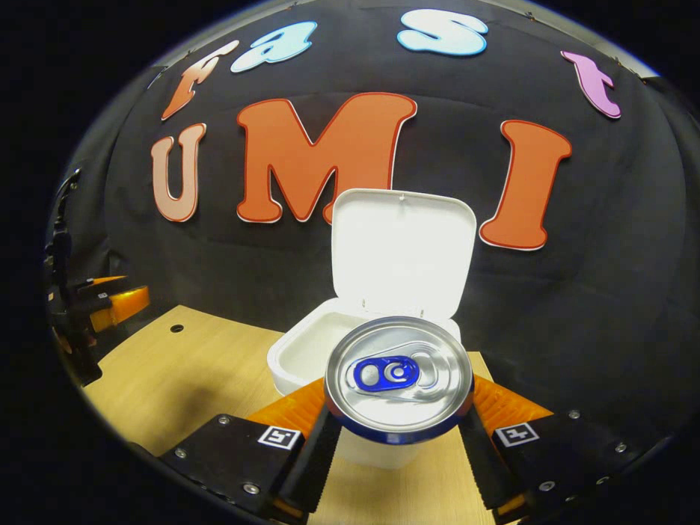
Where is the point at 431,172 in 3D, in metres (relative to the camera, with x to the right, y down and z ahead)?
(0.135, -0.181, 0.374)

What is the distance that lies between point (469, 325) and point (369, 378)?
0.522 m

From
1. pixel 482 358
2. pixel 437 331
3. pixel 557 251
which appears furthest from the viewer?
pixel 482 358

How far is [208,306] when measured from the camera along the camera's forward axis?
2.367ft

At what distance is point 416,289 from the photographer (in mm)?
309

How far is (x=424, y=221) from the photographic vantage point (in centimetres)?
27.7

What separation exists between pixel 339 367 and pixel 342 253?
246 millimetres

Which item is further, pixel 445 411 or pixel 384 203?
pixel 384 203

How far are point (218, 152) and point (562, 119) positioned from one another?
2.371 feet

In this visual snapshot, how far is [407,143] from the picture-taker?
0.357m

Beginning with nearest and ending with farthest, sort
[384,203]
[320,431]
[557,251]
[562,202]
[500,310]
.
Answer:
[320,431] → [384,203] → [562,202] → [557,251] → [500,310]

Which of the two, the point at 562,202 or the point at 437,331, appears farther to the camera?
the point at 562,202

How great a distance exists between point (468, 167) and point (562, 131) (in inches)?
9.59

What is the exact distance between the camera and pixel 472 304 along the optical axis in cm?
48.6

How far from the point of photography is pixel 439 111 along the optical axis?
31.6cm

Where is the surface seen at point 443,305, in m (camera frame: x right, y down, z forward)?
(0.124, 0.065, 0.298)

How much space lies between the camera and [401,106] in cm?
32.3

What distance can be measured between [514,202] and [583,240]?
0.217 m

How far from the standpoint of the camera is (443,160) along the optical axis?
1.176 feet

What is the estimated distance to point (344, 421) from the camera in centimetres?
8.7

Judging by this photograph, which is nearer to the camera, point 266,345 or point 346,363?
point 346,363

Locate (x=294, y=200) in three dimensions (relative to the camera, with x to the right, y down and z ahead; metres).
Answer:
(-0.112, -0.135, 0.446)

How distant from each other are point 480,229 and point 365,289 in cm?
25.8
